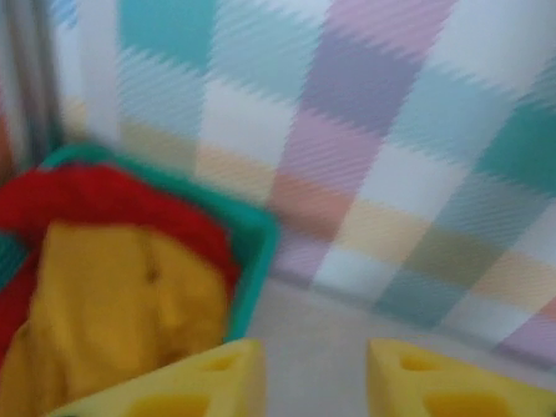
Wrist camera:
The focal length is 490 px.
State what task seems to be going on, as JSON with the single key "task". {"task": "handling cloth items in or near a container"}
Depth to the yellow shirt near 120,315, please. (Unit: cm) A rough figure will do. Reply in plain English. Somewhere near 44 centimeters.
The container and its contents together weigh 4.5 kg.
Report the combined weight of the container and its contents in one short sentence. The container and its contents weigh 4.5 kg.
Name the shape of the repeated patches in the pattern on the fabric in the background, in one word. Rectangular
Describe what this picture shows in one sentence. A blurry view past two yellow gripper fingers shows a green container holding red and yellow cloth, next to a multicoloured checked fabric on a pale surface.
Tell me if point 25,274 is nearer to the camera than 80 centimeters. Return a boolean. true
